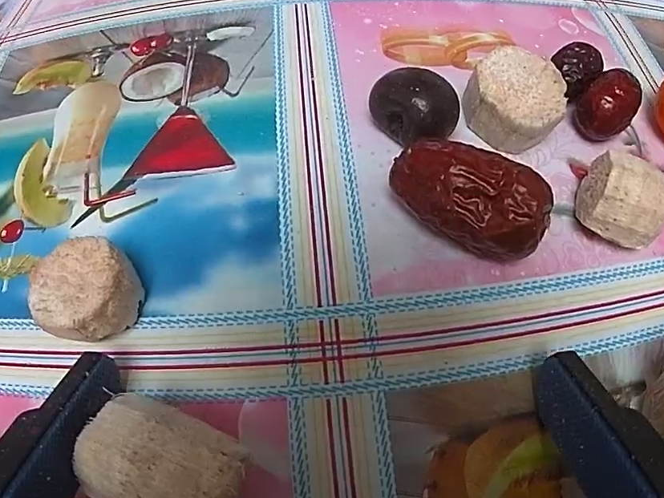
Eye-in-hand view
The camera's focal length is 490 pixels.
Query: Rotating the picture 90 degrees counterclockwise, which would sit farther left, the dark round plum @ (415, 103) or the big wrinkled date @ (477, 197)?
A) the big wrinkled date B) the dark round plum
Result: B)
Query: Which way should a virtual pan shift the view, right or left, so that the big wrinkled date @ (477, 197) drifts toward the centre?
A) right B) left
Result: A)
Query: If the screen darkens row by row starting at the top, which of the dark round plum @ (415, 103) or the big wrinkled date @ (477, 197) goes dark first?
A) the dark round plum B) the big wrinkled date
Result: A)
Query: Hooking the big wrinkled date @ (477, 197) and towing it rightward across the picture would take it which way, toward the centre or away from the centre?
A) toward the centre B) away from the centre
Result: B)
